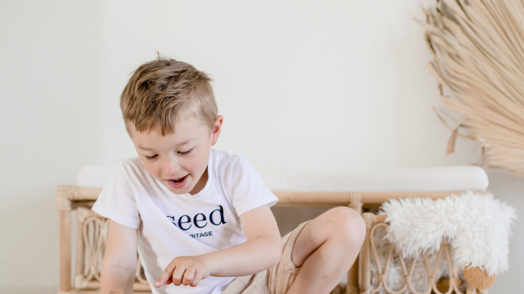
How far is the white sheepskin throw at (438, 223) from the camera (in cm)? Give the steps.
Edges: (381, 208), (512, 227)
Actual size ≈ 28.5 cm
Size in the image = √((512 - 381)² + (227 - 208)²) = 132 px
Focal length ≈ 530 px
Depth = focal length × actual size / size in the image = 530 × 28.5 / 132 = 114.4 cm
